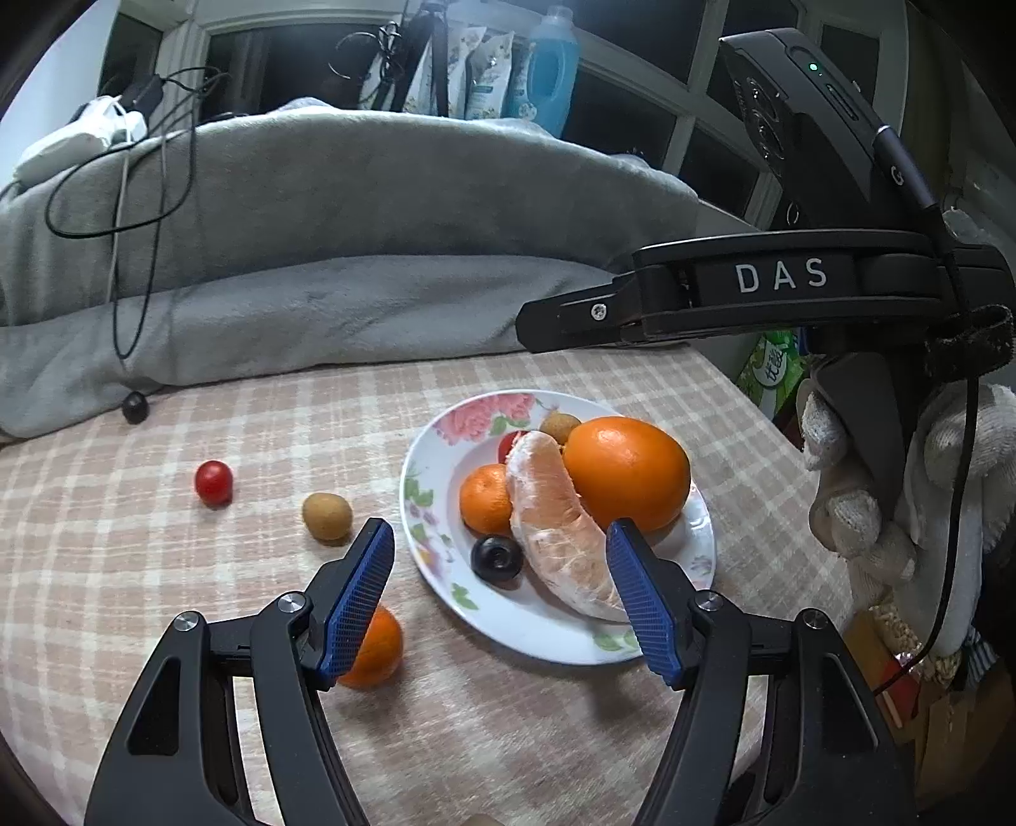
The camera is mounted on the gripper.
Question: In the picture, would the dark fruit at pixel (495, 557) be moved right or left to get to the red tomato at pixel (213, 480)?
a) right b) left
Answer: b

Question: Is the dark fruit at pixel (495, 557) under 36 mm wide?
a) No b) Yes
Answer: b

